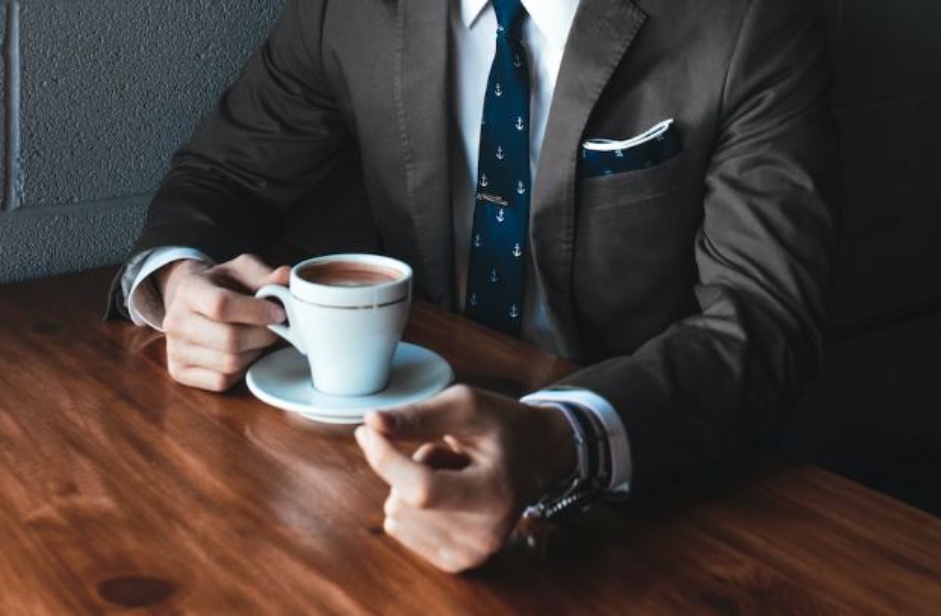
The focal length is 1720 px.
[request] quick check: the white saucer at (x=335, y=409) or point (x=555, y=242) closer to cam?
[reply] white saucer at (x=335, y=409)
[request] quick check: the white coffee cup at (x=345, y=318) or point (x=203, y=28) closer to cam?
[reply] white coffee cup at (x=345, y=318)
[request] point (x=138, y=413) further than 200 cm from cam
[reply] No
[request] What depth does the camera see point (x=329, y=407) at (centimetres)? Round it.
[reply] 117
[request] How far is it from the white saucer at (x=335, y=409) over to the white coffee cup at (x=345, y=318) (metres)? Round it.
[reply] 0.06
